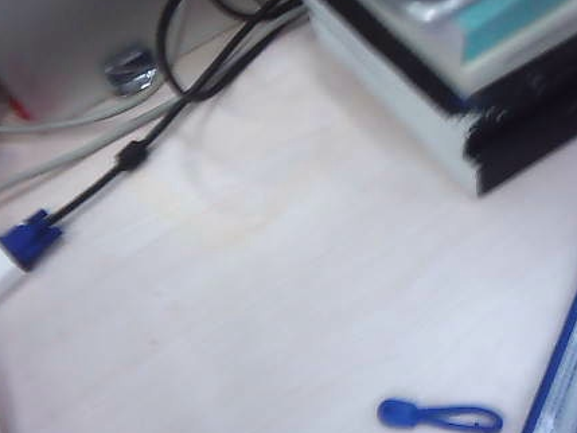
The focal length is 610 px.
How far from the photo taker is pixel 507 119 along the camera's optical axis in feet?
1.195

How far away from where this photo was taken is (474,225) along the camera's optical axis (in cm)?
37.5

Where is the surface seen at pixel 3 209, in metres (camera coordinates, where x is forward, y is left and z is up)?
(0.479, 0.216, 0.005)

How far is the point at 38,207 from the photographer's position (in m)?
0.471

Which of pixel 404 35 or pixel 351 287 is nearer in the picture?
pixel 351 287

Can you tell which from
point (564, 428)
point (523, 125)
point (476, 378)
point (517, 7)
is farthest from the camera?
point (523, 125)

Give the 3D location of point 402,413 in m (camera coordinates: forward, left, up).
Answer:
(0.316, -0.060, -0.104)

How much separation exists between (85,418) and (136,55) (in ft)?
0.955

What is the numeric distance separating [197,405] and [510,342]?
7.12 inches

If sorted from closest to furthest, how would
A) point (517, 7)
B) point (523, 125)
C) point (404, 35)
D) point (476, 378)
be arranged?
point (476, 378), point (517, 7), point (523, 125), point (404, 35)

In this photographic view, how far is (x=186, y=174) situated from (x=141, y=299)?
0.103m

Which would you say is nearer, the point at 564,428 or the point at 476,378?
the point at 564,428

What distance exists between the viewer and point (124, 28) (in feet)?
1.629

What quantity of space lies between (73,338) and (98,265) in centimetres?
5.4

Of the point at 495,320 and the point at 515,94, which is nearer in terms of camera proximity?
the point at 495,320

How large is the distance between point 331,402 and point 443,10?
22.6 centimetres

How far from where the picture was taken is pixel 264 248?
403 mm

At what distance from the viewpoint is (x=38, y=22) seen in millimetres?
462

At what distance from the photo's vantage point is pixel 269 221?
0.415 m

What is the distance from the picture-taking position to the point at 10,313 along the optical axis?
1.383ft

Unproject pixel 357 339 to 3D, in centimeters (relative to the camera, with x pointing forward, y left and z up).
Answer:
(35.1, -4.0, -7.2)

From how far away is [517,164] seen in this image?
380mm

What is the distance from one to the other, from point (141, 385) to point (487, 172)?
0.809ft
